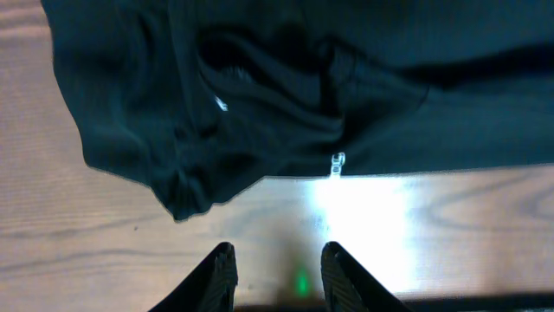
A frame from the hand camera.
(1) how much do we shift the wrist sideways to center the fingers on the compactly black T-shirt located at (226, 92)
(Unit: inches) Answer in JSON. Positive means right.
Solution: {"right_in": -1.4}
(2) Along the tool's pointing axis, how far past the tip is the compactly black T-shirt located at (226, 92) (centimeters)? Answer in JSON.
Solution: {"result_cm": 11.7}
